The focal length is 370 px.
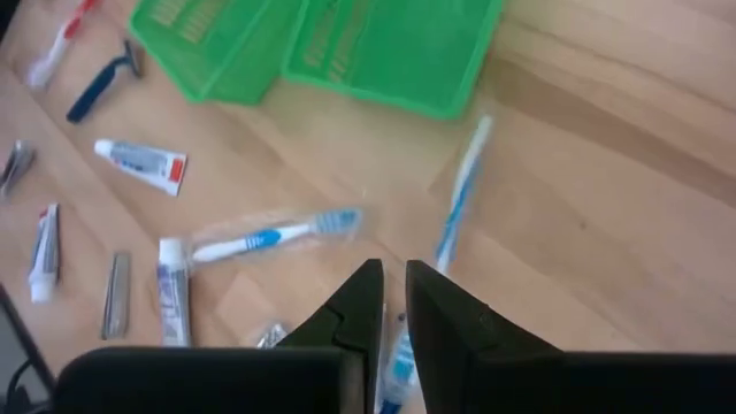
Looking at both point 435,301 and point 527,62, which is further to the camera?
point 527,62

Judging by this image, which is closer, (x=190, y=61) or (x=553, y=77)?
(x=553, y=77)

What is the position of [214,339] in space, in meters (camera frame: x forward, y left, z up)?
(0.300, 0.122, -0.106)

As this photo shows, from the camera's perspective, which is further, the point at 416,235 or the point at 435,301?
the point at 416,235

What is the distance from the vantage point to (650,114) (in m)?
0.20

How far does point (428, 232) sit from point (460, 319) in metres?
0.17

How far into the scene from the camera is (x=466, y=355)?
6.1 cm

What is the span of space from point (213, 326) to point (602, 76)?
0.32 meters

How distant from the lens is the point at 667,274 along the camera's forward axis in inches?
7.34

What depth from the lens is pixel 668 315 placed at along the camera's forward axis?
0.18 meters

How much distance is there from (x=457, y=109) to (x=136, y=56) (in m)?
0.34

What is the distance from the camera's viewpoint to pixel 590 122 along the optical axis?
20.6cm

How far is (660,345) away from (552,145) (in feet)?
0.38

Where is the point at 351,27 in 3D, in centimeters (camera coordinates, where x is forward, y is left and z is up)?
(26.3, 1.0, 12.8)

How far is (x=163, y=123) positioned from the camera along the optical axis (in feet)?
1.13

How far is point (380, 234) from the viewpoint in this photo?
250 millimetres

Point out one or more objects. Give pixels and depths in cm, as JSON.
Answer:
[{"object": "blue-white toothbrush", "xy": [457, 205], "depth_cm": 23.1}]

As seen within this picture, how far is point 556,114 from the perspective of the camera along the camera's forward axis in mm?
213
